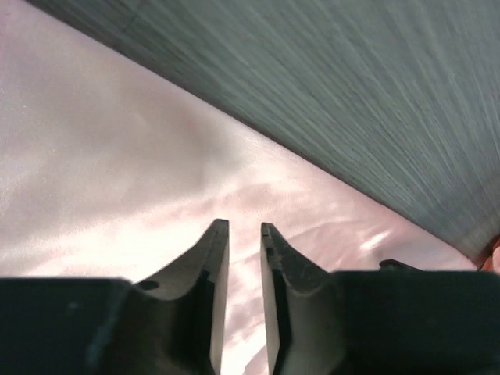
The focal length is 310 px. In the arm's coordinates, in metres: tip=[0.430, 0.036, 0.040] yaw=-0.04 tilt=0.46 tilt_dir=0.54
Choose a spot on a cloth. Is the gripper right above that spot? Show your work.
Cloth: pixel (120, 166)
Where the gripper would land: (223, 192)
Gap right in the image ~ -0.048 m
Gap up in the image ~ 0.028 m
Image right, in the arm's axes = (cos(yaw), sin(yaw)) = (cos(-0.04), sin(-0.04)) = (0.999, -0.040)
Image up, in the arm's axes = (-sin(yaw), cos(yaw)) = (0.040, 0.999)
Move = gap right * image right + gap up * image up = -0.048 * (0.999, -0.040) + 0.028 * (0.040, 0.999) = (-0.047, 0.030) m
Target = tip + move = (0.430, 0.036) + (-0.047, 0.030) = (0.383, 0.066) m
Distance to move = sqrt((-0.047)**2 + 0.030**2) = 0.056 m
Lined up (within 0.02 m)? 0.056 >= 0.02, so no
